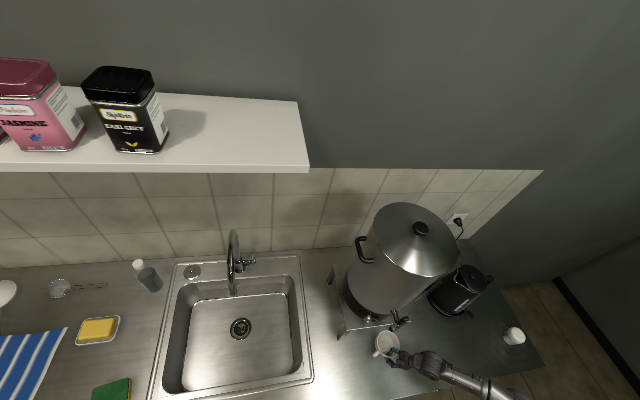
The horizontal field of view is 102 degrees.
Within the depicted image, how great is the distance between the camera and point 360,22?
545 millimetres

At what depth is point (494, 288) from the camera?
1280 mm

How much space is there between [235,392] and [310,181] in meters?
0.743

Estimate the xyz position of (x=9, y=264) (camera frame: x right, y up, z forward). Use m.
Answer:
(-1.166, -0.242, 0.973)

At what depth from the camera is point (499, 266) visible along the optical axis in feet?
6.355

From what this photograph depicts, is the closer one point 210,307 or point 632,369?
point 210,307

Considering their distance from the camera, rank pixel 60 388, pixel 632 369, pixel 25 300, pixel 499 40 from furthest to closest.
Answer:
pixel 632 369 → pixel 25 300 → pixel 60 388 → pixel 499 40

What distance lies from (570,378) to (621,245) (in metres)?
1.096

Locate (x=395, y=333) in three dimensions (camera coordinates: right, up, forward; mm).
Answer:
(310, -549, 1064)

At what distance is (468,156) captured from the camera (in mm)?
928

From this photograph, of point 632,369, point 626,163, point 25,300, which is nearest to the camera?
point 25,300

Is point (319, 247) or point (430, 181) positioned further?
point (319, 247)

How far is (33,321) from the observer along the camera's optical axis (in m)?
0.894

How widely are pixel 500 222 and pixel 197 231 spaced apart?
4.861 ft

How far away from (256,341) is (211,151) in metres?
0.941

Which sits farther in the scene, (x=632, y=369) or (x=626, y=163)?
(x=632, y=369)

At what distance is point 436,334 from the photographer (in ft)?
3.571

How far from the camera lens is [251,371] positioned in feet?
3.419

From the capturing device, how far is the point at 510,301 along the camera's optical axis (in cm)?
228.2

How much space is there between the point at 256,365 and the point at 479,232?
1.297 meters

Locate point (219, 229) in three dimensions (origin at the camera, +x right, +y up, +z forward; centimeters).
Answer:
(-39.5, -11.6, 101.9)

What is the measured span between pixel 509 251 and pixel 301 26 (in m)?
1.903

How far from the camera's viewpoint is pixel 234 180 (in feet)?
2.729
